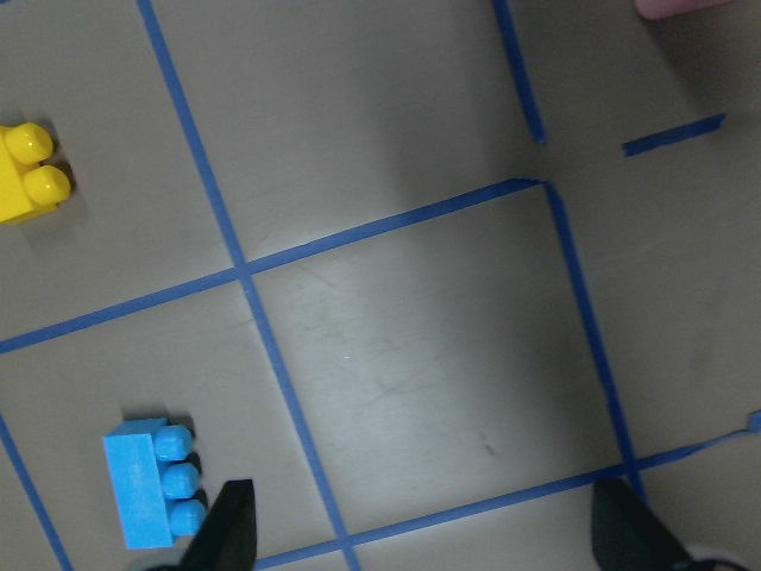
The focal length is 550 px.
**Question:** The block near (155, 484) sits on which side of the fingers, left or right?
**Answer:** Left.

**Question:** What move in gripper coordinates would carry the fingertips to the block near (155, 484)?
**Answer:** 190 millimetres left, then 124 millimetres down, then 251 millimetres forward.

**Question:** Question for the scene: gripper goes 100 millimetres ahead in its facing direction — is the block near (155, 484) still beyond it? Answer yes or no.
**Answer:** Yes.

